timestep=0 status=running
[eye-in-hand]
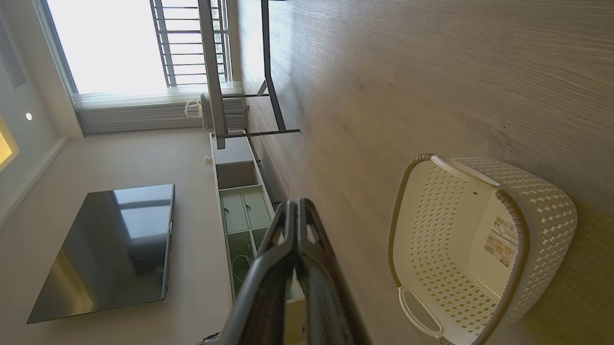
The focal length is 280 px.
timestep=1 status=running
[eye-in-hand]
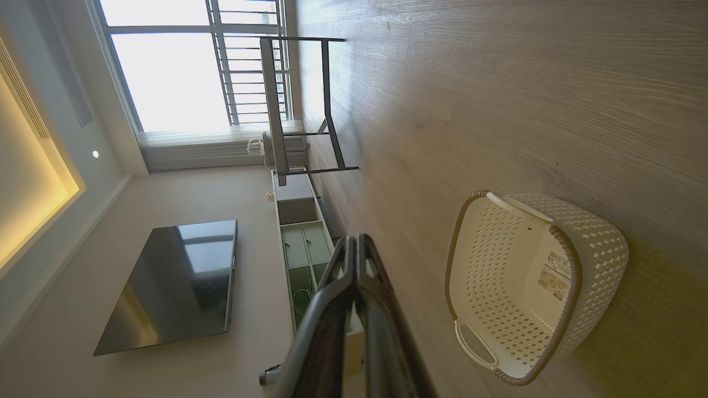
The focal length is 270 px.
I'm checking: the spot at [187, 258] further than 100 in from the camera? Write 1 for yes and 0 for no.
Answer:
0
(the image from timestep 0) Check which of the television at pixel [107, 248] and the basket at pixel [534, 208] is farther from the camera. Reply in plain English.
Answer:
That would be the television.
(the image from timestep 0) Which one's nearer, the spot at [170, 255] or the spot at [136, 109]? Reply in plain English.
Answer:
Looks like the spot at [170, 255].
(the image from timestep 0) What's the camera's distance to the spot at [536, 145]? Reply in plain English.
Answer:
I'd say 18 in.
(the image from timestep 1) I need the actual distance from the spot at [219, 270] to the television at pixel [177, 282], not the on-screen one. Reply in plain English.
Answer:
Best guess: 10 in.
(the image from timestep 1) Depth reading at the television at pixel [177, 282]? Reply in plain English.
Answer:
Around 71 in.
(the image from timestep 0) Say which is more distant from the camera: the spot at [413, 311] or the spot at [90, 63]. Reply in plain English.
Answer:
The spot at [90, 63], I'd say.
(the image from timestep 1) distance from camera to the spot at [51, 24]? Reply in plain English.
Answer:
About 92 in.
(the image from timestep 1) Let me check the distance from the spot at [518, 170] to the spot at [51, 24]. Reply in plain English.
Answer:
My estimate is 154 in.
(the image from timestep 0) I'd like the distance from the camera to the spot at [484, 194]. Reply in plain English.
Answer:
Its depth is about 21 in.
